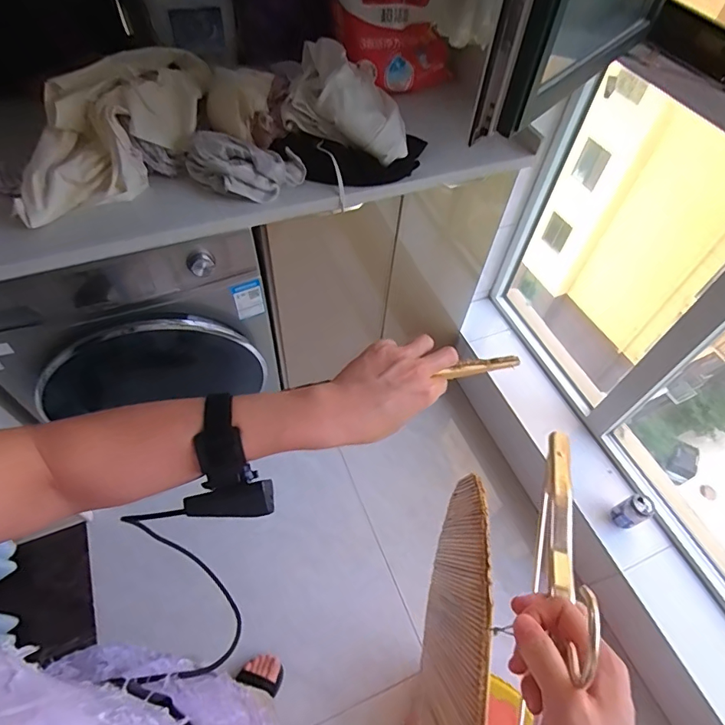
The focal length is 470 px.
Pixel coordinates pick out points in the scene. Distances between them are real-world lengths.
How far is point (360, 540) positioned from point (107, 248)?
97.3 cm

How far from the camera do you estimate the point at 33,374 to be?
0.96m

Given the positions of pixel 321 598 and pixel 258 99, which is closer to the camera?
pixel 258 99

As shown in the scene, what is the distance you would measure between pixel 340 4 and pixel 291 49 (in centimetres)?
24.1

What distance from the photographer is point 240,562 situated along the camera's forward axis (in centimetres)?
126.7

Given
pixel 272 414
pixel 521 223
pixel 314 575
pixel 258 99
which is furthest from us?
pixel 521 223

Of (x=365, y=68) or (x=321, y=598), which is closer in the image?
(x=365, y=68)

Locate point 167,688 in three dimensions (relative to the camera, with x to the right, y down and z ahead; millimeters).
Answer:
(-158, 265, 378)

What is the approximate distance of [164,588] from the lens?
4.524 feet

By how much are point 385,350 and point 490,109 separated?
47.3cm

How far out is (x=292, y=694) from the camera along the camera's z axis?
118.2 centimetres

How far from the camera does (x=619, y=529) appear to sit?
50.71 inches

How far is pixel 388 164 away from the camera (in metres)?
0.96

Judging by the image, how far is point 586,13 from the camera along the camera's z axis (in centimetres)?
89.8

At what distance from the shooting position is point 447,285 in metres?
1.77

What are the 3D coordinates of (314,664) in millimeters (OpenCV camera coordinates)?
(-126, 794, 1221)

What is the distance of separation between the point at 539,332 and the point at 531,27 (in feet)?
3.79

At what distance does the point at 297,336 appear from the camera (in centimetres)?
119.9

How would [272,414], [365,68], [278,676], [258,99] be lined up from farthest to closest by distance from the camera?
1. [278,676]
2. [365,68]
3. [258,99]
4. [272,414]

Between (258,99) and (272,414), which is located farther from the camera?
(258,99)

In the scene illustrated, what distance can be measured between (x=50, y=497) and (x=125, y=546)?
4.039 feet

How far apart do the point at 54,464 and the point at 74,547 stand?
1.29m

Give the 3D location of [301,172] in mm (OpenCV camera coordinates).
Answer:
(-120, -374, 918)
